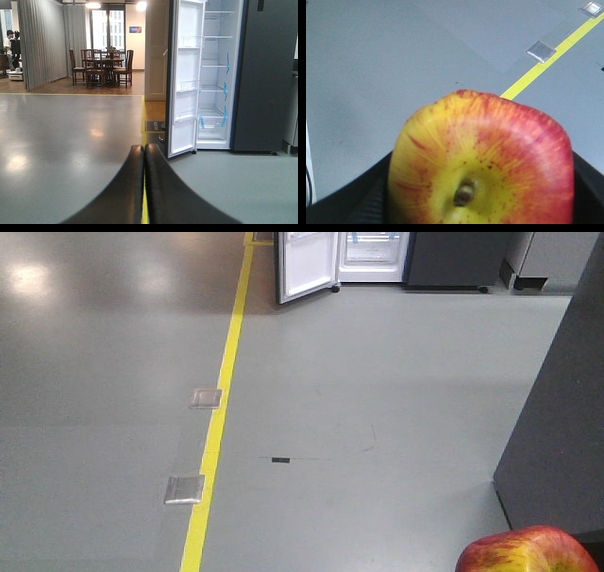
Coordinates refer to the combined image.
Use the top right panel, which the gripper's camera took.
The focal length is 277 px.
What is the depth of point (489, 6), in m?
1.651
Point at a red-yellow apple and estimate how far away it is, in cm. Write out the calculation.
Position in the image: (480, 173)
Edges: (390, 164), (573, 164)
Size in pixels = 573 - 390 = 183 px
Physical size ~ 6.0 cm
Distance = focal length * physical size / size in pixels = 277 * 6.0 / 183 = 9.1 cm
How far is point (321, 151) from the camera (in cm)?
119.4
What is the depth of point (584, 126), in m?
1.201
